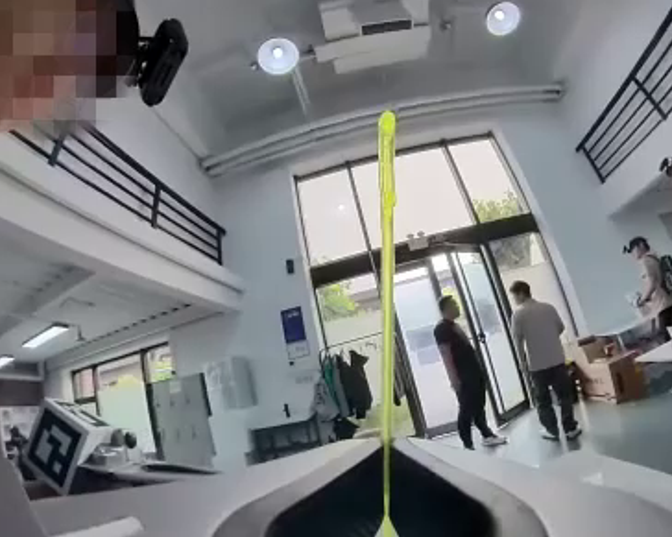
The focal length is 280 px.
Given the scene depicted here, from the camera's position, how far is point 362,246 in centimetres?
406.0

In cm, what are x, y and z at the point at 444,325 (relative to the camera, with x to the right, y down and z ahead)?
(108.8, 57.3, 262.6)

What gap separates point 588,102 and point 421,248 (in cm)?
362.5

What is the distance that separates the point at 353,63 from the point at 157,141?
283.4 centimetres

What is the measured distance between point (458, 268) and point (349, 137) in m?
2.672

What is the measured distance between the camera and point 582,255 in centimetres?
293.3

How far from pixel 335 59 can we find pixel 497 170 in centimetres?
301.1

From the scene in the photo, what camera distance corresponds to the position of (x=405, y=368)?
3.304m

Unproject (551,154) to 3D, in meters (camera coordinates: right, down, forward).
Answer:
(3.331, -1.962, 3.536)

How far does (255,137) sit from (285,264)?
2.430 metres

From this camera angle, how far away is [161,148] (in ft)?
11.256

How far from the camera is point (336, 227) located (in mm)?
4250

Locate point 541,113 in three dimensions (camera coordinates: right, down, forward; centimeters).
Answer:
(346.4, -288.7, 381.9)

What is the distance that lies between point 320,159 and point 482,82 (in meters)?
3.199

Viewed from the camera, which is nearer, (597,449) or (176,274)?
(597,449)

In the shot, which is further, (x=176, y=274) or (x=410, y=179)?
(x=410, y=179)

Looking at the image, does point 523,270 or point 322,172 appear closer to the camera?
point 523,270

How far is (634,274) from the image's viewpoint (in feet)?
8.545

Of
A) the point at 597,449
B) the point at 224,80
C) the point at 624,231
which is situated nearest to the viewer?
the point at 597,449

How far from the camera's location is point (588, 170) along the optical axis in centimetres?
328.1

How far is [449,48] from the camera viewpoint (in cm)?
388.6

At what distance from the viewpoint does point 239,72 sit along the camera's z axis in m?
3.956

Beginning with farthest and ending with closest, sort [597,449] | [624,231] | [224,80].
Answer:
[224,80] > [624,231] > [597,449]
